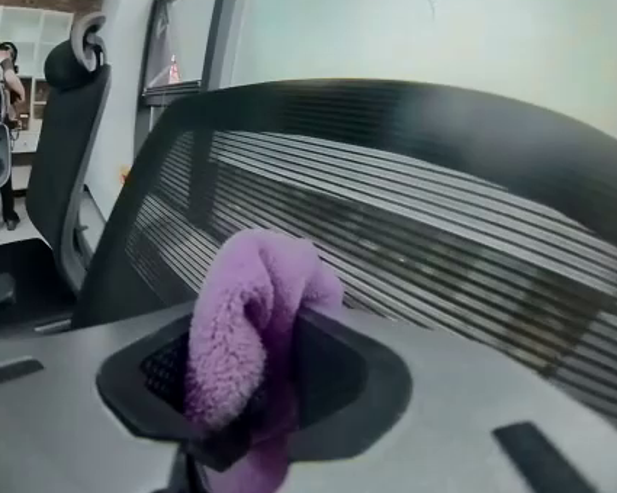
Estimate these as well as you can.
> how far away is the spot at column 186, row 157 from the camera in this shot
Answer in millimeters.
About 171 mm.
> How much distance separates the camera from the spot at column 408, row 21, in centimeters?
About 43 cm.
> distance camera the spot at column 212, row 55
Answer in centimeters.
About 65 cm.
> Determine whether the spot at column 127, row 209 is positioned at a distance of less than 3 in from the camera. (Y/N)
N.
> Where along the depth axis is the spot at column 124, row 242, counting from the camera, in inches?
About 7 in.
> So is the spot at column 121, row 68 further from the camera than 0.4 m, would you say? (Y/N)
Y.
